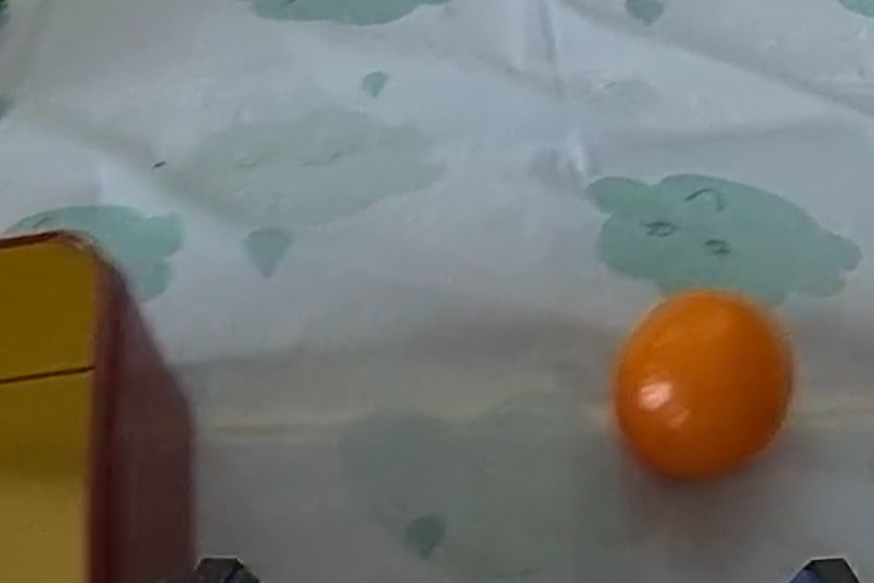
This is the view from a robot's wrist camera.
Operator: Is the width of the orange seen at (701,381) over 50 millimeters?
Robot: No
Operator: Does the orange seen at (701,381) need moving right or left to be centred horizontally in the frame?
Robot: Left
